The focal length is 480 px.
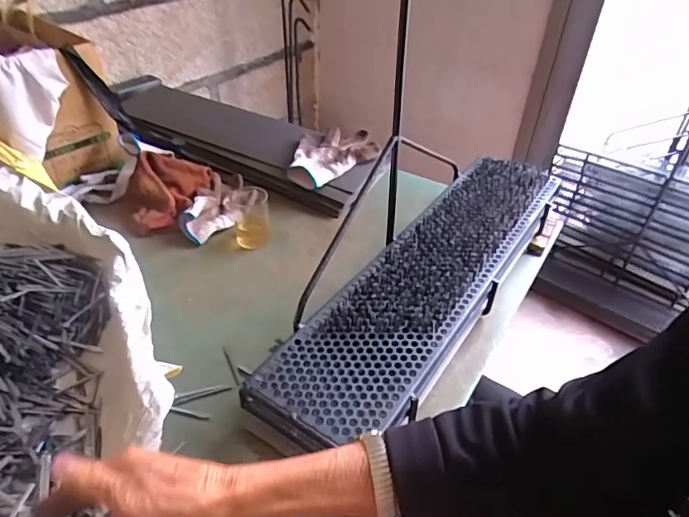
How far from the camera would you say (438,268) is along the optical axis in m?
0.602

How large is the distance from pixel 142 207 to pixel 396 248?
453mm

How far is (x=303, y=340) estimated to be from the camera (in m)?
0.531

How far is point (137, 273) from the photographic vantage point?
0.678m

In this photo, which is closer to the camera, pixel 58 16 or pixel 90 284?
pixel 90 284

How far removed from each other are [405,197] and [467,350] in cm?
38.2

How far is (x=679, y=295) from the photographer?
1.457 meters

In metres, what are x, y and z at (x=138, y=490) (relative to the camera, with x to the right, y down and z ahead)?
(-0.144, 0.162, 0.338)

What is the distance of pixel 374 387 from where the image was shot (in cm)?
48.3

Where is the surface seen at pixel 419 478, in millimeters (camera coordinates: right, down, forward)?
(55, 162, 356)

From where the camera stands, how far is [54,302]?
0.630 meters

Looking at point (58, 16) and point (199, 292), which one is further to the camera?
point (58, 16)

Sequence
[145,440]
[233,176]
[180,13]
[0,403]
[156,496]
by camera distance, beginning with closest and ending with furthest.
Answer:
[156,496] < [145,440] < [0,403] < [233,176] < [180,13]

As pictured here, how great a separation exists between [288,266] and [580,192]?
1.184 metres

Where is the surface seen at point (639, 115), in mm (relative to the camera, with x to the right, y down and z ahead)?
(1025, -496, 1680)

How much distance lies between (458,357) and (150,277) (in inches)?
17.03

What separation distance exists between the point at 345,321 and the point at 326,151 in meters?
0.455

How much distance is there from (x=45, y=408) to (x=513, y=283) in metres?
0.618

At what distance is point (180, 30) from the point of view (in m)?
1.349

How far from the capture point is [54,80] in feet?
2.502

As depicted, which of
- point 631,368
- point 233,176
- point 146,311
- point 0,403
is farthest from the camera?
point 233,176

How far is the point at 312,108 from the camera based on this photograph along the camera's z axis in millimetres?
2033

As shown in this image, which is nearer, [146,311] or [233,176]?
[146,311]
